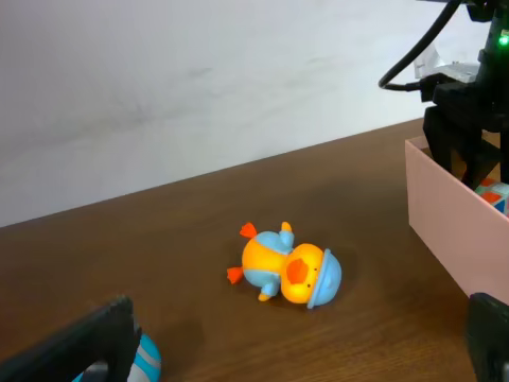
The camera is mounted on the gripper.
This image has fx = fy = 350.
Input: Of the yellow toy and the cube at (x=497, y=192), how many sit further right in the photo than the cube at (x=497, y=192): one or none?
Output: none
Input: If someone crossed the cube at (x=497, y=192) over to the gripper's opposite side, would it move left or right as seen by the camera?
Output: left
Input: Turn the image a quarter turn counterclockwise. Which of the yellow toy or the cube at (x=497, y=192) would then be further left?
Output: the cube
